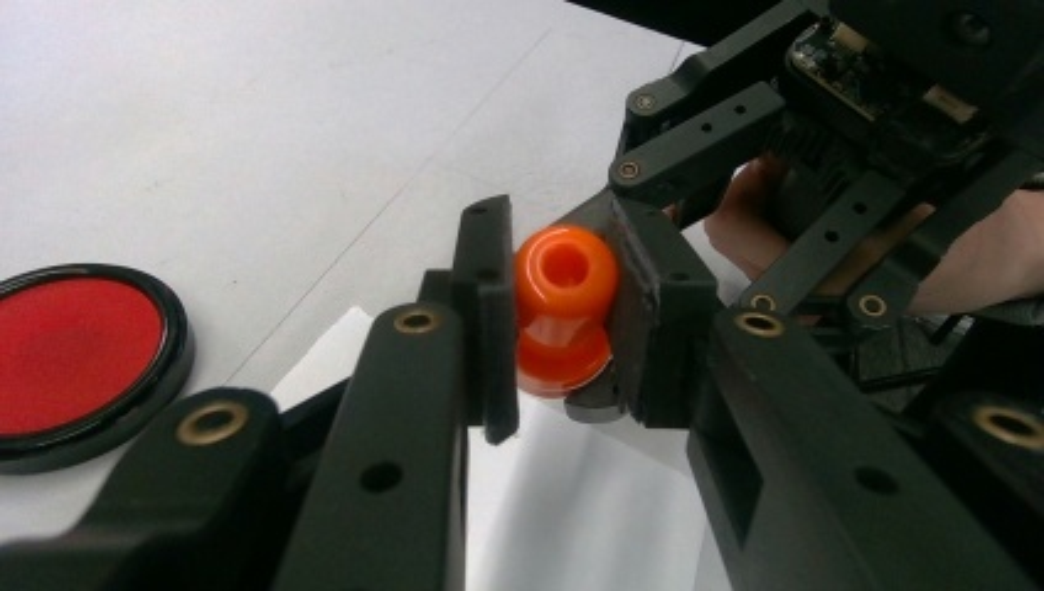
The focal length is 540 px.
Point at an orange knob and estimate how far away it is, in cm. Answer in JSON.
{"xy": [567, 274], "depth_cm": 9.5}
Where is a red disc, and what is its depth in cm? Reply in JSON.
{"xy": [82, 326], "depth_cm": 16.7}
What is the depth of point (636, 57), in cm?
38.5
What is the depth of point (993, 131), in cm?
11.7
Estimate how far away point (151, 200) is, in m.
0.219
